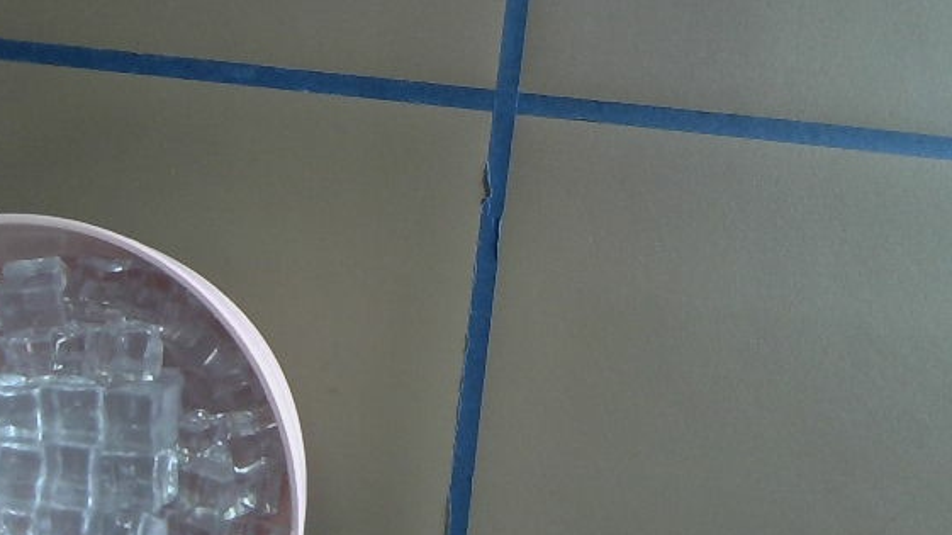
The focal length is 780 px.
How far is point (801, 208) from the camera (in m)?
0.353
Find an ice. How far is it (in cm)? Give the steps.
Location: (7, 401)
Opposite edges: (5, 374), (8, 440)
Size in pixels = √((8 − 5)² + (440 − 374)²) = 66 px
Physical size ≈ 2.6 cm
Distance = focal length × physical size ÷ size in pixels = 780 × 2.6 ÷ 66 = 30.7 cm
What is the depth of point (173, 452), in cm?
30.5
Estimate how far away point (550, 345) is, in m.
0.356
